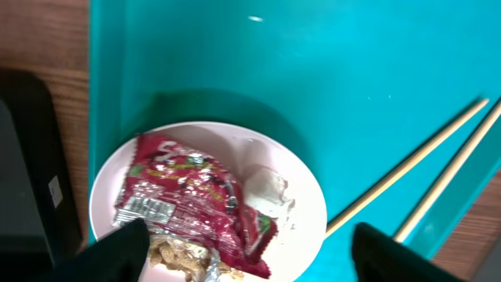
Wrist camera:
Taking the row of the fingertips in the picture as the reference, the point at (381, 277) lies below it.
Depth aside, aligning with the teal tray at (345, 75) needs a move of 6.6 centimeters to the right and 3.6 centimeters up.
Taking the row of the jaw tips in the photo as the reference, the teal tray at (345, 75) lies above it.
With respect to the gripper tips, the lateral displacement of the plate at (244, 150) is 0.4 centimeters to the left.
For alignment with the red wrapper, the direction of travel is left.
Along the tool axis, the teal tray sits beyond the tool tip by 10.7 centimeters.
